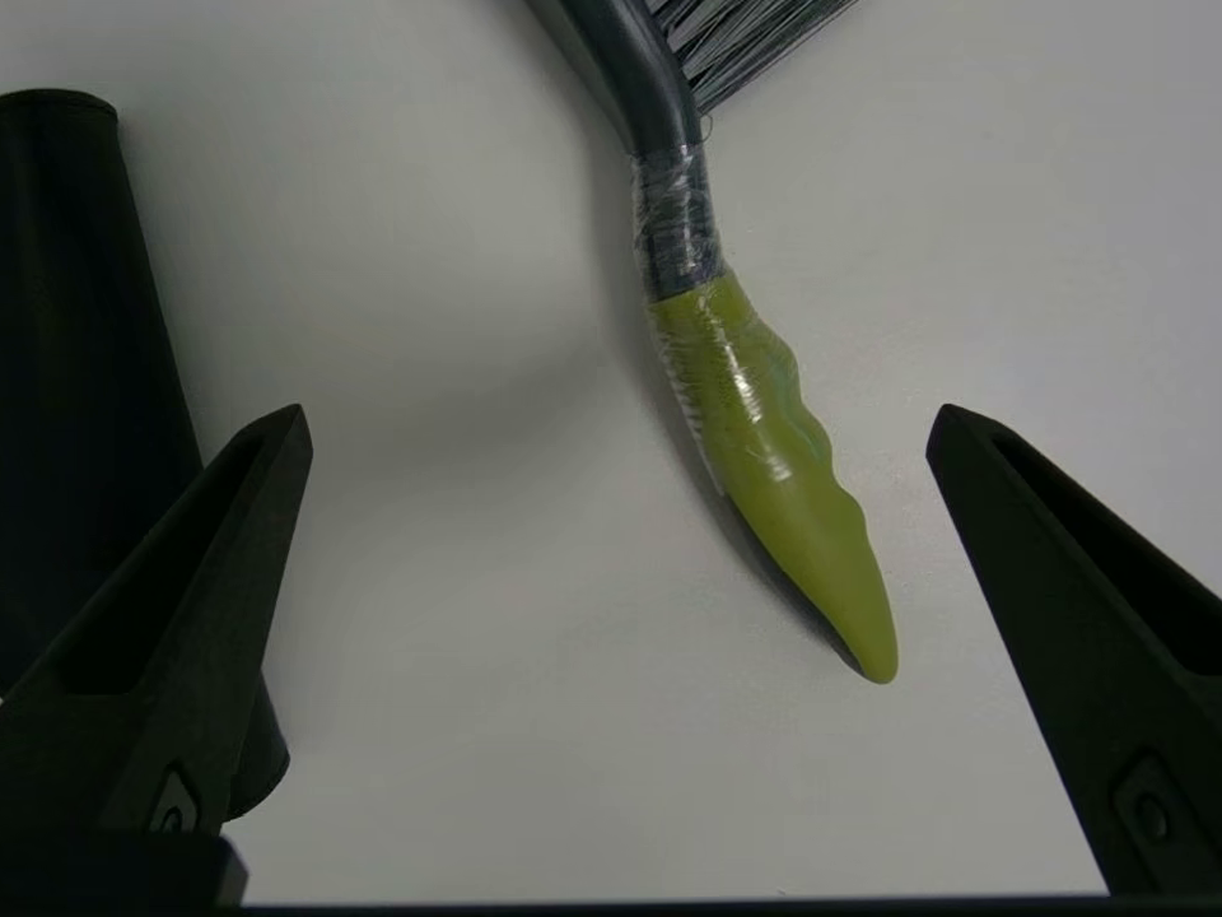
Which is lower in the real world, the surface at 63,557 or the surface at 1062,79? The surface at 1062,79.
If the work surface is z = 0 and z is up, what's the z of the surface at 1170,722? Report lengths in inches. ~5.6 inches.
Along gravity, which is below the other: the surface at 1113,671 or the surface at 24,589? The surface at 24,589.
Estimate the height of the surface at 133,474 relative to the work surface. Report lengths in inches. ~1.2 inches.
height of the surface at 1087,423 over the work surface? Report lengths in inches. ~0.0 inches.
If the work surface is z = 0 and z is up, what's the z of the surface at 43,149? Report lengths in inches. ~1.2 inches.
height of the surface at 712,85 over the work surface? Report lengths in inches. ~1.0 inches.
